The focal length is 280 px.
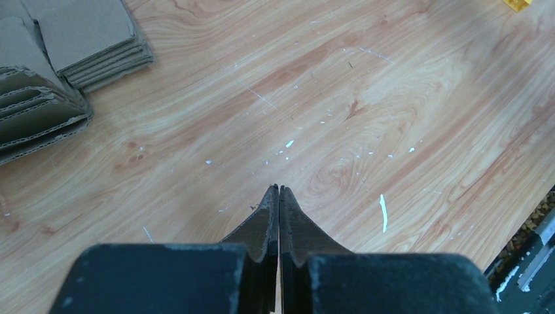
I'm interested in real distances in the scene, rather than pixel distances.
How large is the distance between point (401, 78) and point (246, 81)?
0.532ft

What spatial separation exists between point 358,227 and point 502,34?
12.32 inches

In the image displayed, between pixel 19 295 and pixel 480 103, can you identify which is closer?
pixel 19 295

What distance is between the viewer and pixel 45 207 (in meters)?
0.19

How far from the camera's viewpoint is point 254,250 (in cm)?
7.2

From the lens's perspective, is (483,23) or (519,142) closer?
(519,142)

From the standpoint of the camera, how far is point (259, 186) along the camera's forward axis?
0.23 metres

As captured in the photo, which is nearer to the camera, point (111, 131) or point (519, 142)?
point (111, 131)

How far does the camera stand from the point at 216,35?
24.9 centimetres

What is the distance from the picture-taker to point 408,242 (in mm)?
258

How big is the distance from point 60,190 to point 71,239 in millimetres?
35

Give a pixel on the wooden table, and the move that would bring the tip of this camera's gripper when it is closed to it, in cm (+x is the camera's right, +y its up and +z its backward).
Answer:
(366, 98), offset (8.4, 7.7, -12.7)

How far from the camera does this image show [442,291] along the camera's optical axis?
0.03 metres

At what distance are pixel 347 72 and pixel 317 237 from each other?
8.97 inches

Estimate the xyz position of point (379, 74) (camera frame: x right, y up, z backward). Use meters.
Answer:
(0.099, 0.087, -0.286)

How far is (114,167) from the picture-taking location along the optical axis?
0.21 metres

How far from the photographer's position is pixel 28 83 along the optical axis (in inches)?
5.52

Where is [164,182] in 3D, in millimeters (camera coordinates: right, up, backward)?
(-90, -17, -215)
